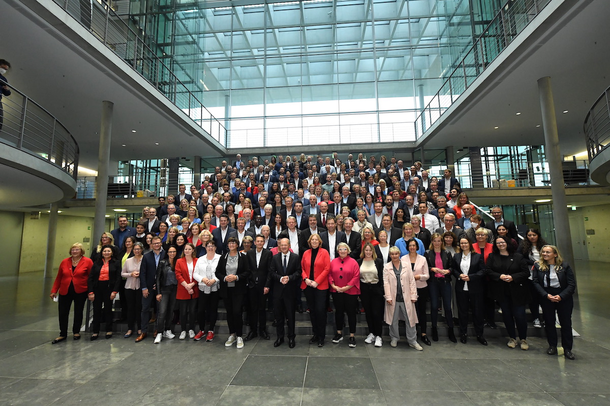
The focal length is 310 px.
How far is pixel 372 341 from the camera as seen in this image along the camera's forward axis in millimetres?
4973

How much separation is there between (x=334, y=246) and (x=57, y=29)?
24.5 feet

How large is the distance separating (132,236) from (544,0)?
406 inches

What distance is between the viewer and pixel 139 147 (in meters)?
15.2

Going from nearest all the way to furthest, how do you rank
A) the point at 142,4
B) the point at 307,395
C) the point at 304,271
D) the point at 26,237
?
the point at 307,395 < the point at 304,271 < the point at 142,4 < the point at 26,237

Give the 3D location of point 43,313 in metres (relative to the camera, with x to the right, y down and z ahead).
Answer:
(-6.08, 2.58, 7.24)

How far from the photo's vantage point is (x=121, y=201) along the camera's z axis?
14.3 meters

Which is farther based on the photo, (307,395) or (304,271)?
(304,271)

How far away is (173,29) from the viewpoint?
15.9 m

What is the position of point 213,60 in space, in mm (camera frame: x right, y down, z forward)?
(-6257, -9759, 21203)

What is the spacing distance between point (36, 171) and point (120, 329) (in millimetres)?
4078

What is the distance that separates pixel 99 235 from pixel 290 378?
330 inches

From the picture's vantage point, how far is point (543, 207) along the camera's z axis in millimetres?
18734

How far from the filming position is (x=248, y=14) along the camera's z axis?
21.5 metres

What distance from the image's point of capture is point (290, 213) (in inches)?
277

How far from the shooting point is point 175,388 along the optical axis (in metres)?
3.56

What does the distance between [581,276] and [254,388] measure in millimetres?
13470

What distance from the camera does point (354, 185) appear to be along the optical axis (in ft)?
25.6

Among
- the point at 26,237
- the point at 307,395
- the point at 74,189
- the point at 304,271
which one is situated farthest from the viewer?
the point at 26,237

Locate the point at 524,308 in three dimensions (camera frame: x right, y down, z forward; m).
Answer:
(3.34, 1.61, 4.72)

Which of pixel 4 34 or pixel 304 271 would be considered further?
pixel 4 34

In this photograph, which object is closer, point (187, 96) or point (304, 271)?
point (304, 271)

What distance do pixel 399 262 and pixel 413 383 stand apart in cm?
178
